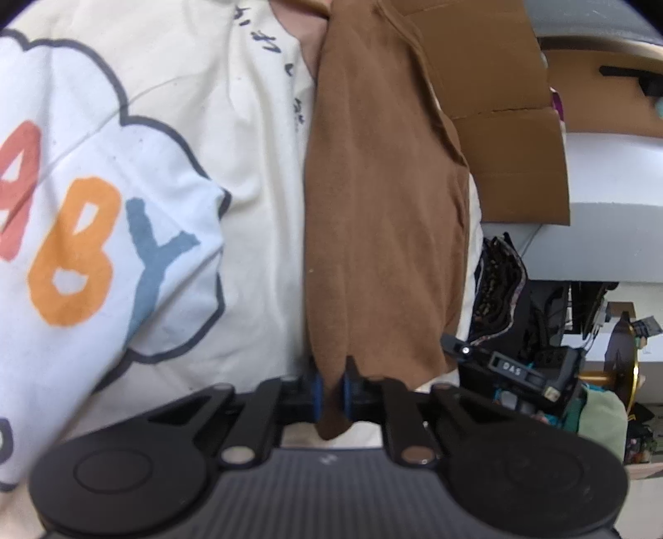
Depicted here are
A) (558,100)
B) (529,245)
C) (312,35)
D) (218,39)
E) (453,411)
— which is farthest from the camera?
(529,245)

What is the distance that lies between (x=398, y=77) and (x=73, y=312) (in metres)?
0.282

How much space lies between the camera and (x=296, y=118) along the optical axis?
14.8cm

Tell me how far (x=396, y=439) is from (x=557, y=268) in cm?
67.0

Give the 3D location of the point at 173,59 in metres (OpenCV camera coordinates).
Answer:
(-0.062, -0.091, 0.085)

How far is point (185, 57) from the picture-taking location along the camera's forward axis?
0.291 feet

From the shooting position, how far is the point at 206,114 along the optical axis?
0.102 m

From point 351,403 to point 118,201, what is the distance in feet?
0.329

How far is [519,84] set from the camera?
12.96 inches

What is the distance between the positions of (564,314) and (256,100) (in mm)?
1012

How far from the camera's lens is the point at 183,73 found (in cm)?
9.0

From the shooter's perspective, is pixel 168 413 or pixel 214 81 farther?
pixel 214 81

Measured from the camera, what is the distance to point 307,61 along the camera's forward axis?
15.1 centimetres

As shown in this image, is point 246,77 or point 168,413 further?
point 246,77

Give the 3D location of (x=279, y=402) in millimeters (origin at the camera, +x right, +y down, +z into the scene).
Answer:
(-15, 35, 88)

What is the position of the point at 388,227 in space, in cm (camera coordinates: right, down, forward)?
(3.8, -3.8, 19.2)

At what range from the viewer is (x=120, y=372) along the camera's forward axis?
0.078m

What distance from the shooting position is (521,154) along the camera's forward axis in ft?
1.298

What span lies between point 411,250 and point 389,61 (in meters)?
0.170

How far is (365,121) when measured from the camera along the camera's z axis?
0.589 feet

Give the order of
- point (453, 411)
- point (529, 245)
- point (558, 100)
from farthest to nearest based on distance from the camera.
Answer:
point (529, 245)
point (558, 100)
point (453, 411)

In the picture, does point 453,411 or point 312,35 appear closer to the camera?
point 453,411

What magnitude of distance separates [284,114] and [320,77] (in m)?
0.047
